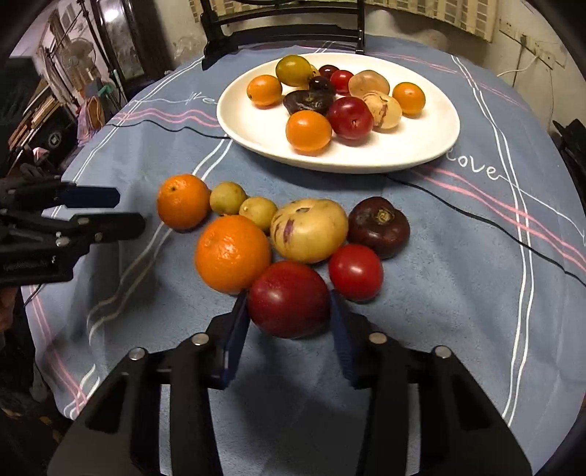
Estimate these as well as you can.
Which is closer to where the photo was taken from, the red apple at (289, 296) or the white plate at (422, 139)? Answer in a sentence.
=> From the camera's viewpoint, the closer of the red apple at (289, 296) and the white plate at (422, 139) is the red apple.
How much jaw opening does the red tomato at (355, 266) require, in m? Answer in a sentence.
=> The span of the red tomato at (355, 266) from edge to edge is 0.029 meters.
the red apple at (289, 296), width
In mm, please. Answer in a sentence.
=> The red apple at (289, 296) is roughly 41 millimeters across.
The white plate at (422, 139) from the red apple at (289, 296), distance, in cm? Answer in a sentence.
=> The direct distance between the white plate at (422, 139) and the red apple at (289, 296) works out to 18.3 centimeters.
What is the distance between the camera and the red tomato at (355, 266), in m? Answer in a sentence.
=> The depth of the red tomato at (355, 266) is 0.111 meters.
